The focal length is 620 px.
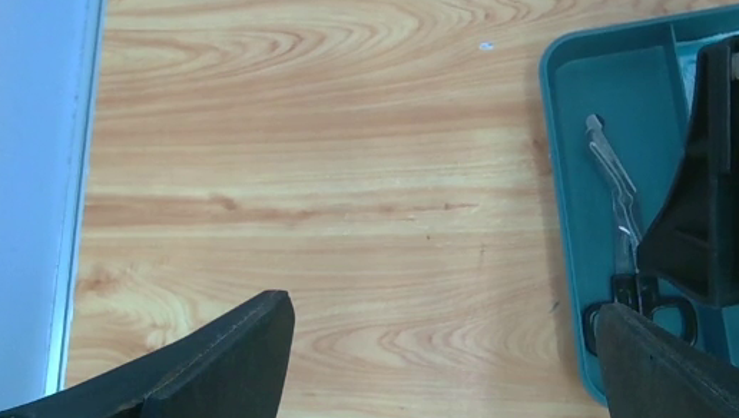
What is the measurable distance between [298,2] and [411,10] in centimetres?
8.3

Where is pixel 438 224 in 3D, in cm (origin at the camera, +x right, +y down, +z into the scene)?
(4.4, 1.0, 38.1)

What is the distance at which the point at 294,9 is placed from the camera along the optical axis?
44.6 cm

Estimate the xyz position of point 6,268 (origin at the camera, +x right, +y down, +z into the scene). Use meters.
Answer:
(-0.252, 0.042, 0.462)

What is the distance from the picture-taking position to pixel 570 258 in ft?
1.072

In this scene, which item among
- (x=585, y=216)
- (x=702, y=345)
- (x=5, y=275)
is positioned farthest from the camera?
(x=5, y=275)

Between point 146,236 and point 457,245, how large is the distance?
21.5cm

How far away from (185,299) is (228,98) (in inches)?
5.55

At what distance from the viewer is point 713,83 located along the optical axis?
0.215 metres

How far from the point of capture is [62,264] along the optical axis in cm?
47.9

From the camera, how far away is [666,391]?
0.314ft

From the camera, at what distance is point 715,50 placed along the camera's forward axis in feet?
0.702

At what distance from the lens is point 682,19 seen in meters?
0.339

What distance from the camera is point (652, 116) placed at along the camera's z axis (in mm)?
355

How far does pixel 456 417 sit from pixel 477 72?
214 mm

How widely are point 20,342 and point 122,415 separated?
452 millimetres

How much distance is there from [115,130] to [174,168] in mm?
58

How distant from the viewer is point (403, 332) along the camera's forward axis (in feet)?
1.226

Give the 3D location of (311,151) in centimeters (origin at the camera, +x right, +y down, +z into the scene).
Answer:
(-3.7, -3.8, 41.8)

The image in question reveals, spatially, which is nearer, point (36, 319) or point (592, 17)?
point (592, 17)

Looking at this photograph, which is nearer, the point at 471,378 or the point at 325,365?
the point at 471,378

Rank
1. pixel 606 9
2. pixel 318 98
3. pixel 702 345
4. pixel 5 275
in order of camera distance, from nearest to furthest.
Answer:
pixel 702 345 < pixel 606 9 < pixel 318 98 < pixel 5 275

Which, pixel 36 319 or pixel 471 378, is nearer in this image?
pixel 471 378
